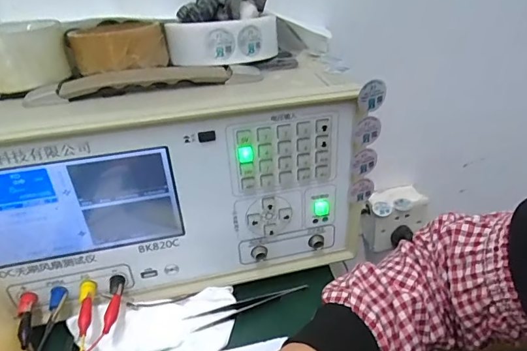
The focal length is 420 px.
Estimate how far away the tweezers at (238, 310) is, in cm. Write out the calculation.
Edges: (188, 320), (306, 284)
True span across the view ≈ 11.8 cm
Apparent span = √((306 − 188)² + (320 − 284)²) = 123 px
Distance from the camera = focal length × true span / apparent span = 420 × 11.8 / 123 = 40.3 cm
